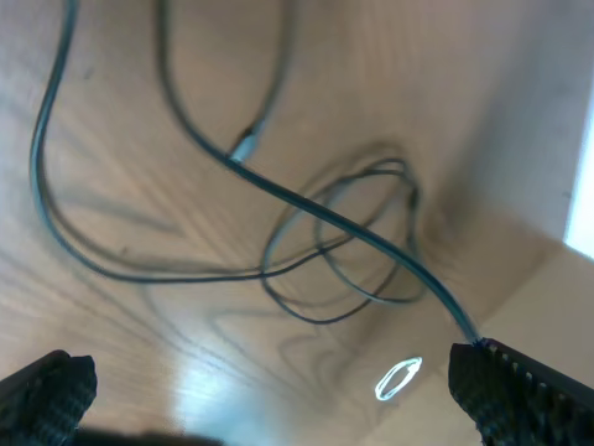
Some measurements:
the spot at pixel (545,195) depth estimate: 72.3 centimetres
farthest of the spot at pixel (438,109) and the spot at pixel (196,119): the spot at pixel (438,109)
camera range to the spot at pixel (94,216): 25.5 centimetres
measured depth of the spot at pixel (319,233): 40.6 centimetres
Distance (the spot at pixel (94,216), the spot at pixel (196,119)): 9.2 centimetres
